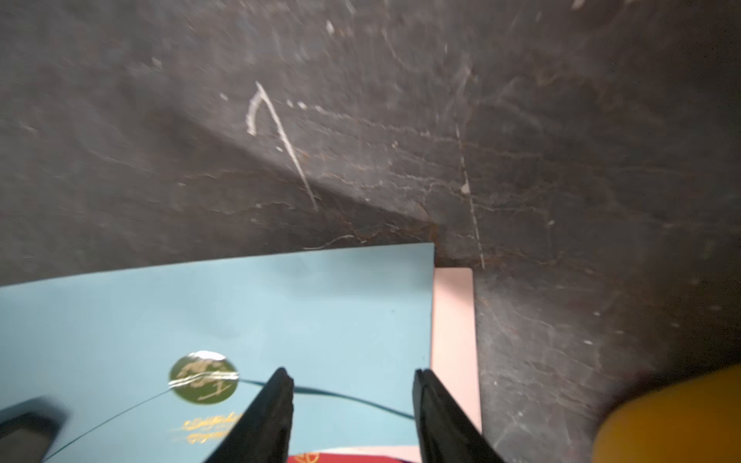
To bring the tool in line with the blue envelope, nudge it left.
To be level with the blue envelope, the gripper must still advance 2 inches.
